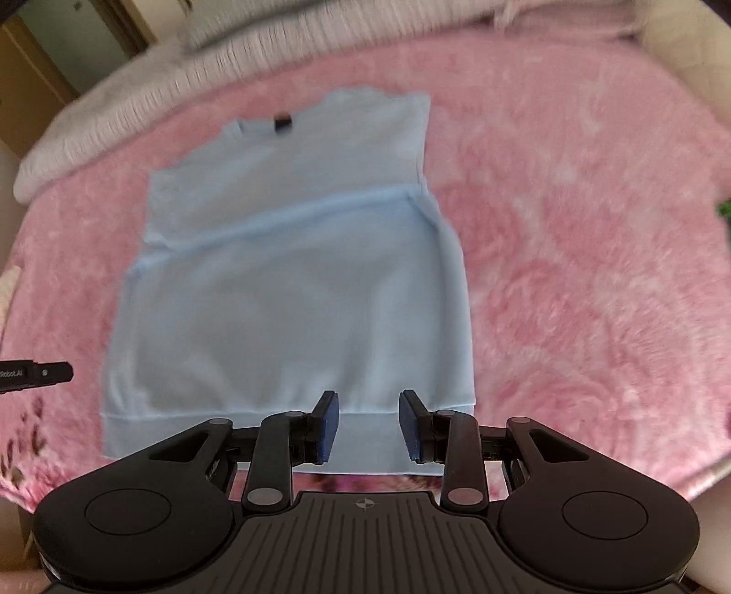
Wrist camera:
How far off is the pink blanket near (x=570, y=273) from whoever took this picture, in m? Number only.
0.288
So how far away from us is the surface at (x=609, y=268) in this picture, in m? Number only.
0.280
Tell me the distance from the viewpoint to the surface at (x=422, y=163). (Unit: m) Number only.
0.380
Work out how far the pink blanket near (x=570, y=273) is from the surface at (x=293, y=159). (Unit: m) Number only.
0.373
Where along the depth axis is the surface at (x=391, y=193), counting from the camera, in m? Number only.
0.369
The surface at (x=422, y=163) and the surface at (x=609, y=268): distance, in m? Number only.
0.245
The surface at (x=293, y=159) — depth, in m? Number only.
0.435
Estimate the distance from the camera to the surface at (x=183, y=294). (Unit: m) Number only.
0.383
